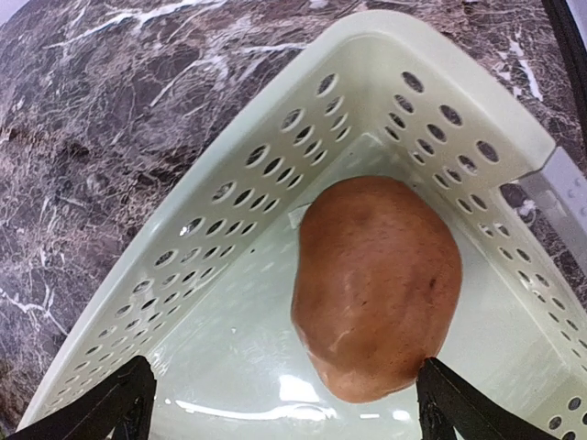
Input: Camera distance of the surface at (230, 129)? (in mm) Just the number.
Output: 77
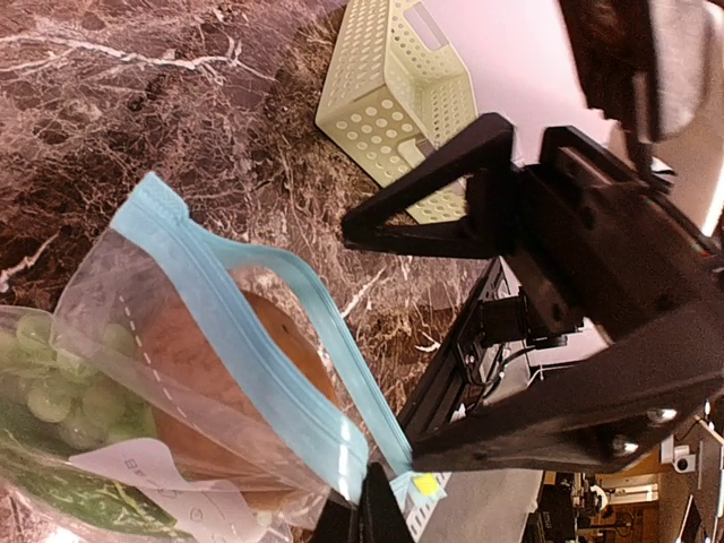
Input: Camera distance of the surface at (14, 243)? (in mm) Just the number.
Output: 128
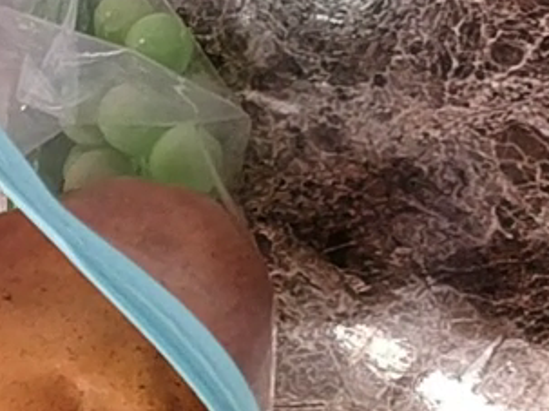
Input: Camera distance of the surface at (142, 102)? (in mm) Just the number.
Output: 153
